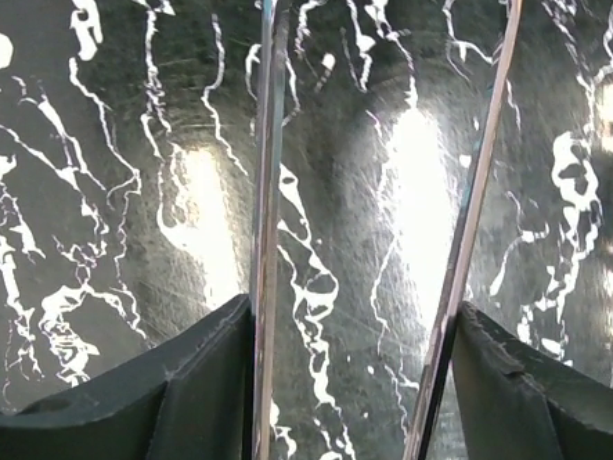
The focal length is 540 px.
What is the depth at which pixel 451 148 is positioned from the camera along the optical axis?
0.29 metres

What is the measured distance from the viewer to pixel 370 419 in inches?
12.74

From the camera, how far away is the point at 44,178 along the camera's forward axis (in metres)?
0.30

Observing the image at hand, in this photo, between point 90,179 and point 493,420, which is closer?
point 493,420

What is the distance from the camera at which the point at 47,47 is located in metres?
0.29

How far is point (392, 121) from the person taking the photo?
28.7 centimetres

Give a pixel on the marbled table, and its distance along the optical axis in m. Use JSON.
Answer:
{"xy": [85, 111], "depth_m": 0.292}

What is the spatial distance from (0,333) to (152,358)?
0.27m

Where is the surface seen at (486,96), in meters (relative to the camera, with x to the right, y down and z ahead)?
(0.097, -0.072, 0.283)

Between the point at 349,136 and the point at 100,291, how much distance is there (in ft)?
0.53

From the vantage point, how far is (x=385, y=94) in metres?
0.28

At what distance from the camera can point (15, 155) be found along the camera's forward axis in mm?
297

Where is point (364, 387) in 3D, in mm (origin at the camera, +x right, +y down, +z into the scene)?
(35, 94, 319)

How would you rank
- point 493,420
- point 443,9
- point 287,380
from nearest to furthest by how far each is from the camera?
point 493,420 < point 443,9 < point 287,380

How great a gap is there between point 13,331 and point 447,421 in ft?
0.85

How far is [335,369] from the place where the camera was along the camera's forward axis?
317mm

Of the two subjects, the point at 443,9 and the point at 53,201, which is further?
the point at 53,201

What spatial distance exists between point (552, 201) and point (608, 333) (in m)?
0.09
